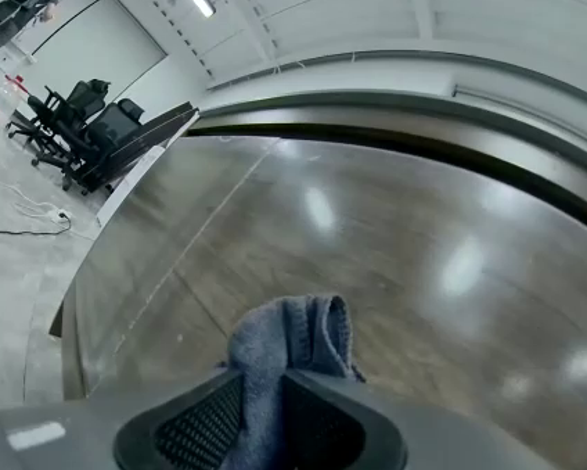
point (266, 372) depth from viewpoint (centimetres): 9
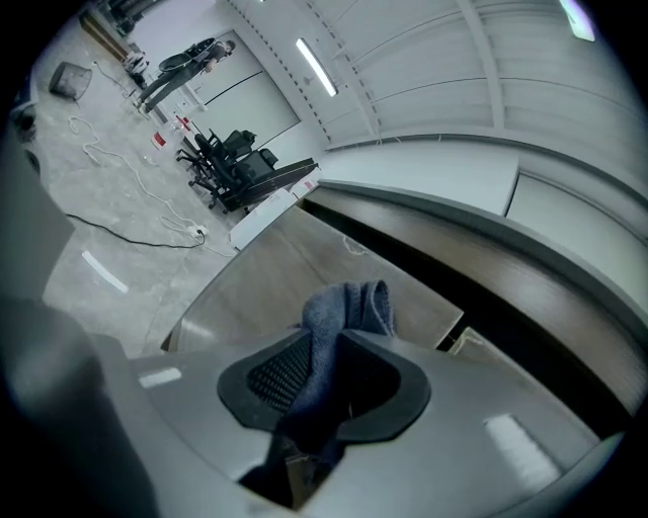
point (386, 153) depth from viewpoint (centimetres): 173
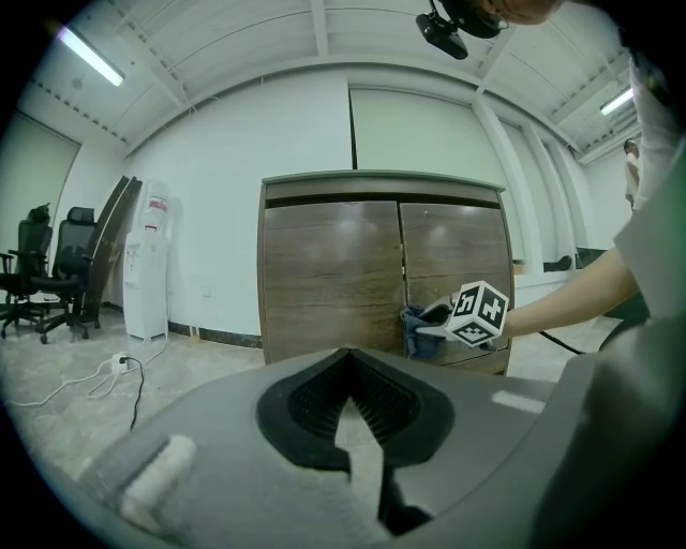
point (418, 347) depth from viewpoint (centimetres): 34
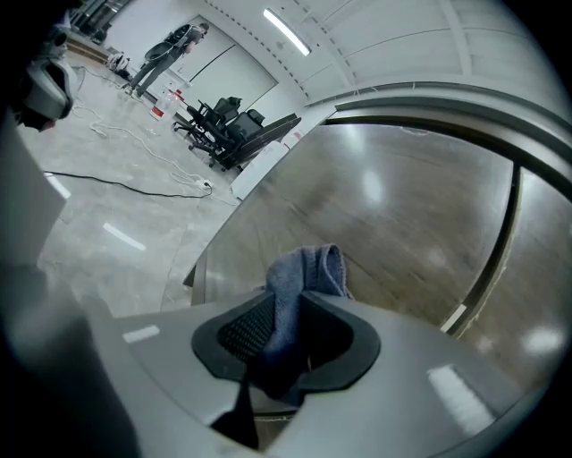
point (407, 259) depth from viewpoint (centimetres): 7
